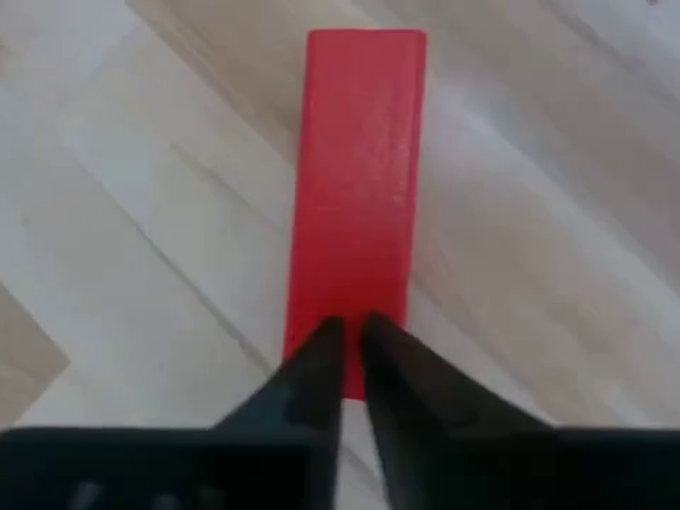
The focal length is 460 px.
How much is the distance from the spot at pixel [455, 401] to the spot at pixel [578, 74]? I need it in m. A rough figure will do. 0.09 metres
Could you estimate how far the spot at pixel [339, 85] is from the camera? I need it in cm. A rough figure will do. 10 centimetres
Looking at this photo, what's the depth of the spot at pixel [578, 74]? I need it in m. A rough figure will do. 0.11 metres
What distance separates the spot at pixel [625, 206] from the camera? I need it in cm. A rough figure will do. 11 centimetres
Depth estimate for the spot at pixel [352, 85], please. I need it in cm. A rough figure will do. 10 centimetres
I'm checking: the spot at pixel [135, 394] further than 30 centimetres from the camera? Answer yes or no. no
